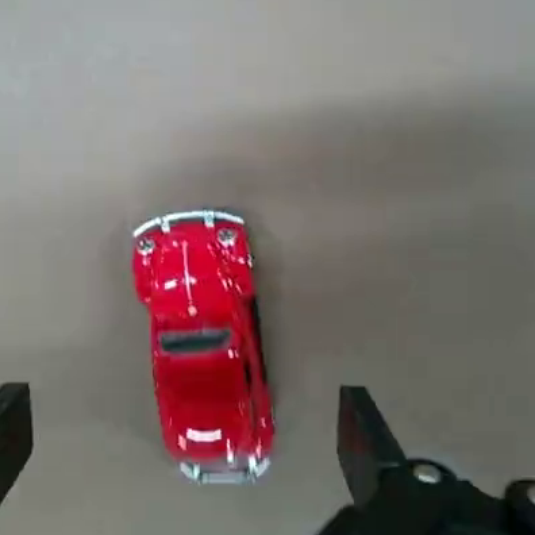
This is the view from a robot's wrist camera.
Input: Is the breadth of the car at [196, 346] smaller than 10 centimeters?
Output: Yes.
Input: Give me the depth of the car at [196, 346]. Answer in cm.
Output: Depth: 18.6 centimeters.
